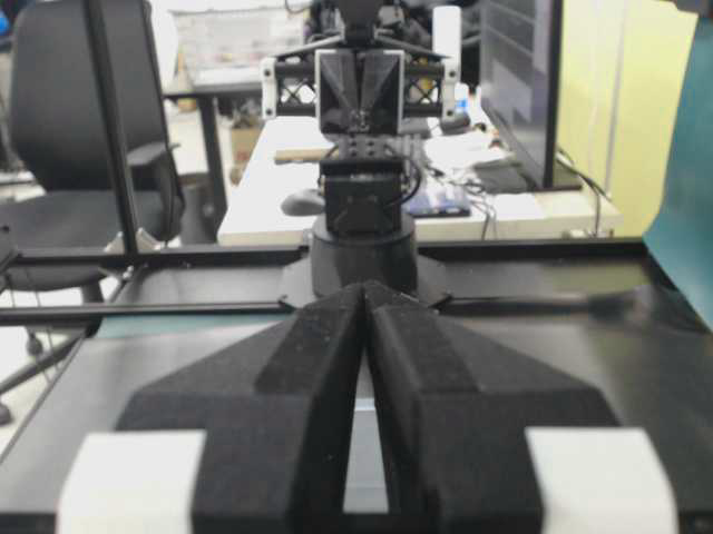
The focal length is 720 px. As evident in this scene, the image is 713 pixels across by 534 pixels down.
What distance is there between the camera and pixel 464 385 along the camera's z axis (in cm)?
8.9

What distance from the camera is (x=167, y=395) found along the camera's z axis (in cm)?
8.3

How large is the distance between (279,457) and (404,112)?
0.538m

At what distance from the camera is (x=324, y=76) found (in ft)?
1.802

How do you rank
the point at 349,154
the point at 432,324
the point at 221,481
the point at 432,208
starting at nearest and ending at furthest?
the point at 221,481 → the point at 432,324 → the point at 349,154 → the point at 432,208

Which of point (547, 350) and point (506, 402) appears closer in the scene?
point (506, 402)

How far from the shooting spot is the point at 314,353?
0.102m

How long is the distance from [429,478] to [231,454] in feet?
0.072

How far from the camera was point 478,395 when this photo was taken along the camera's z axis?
0.085 metres

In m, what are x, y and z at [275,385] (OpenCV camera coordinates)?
(-0.009, 0.013, 0.088)

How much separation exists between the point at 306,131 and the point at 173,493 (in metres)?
1.528

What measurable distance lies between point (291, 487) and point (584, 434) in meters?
0.032

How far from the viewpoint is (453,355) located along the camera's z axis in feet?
0.330

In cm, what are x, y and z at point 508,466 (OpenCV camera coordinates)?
(1.7, 2.0, 7.7)

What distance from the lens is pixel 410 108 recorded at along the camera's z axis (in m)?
0.591

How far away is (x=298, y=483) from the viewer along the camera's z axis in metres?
0.077

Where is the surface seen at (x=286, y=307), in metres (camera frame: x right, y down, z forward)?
(-0.066, 0.031, 0.739)

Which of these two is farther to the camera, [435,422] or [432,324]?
[432,324]

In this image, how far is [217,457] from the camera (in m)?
0.077

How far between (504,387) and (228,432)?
33mm

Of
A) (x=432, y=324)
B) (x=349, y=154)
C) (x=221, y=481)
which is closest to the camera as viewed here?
(x=221, y=481)

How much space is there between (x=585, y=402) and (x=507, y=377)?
11 mm
